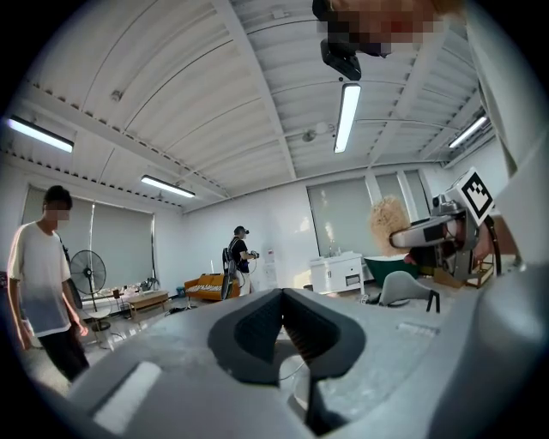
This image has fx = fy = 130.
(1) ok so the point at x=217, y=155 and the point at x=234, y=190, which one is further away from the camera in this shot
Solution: I think the point at x=234, y=190.
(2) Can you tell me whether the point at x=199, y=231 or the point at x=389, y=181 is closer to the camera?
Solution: Pretty sure it's the point at x=389, y=181.
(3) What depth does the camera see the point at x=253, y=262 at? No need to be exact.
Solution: Somewhere near 3.0 metres.
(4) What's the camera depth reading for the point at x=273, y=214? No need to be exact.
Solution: About 3.1 metres from the camera.
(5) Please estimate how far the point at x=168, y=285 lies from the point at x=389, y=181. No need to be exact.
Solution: ~6.4 metres
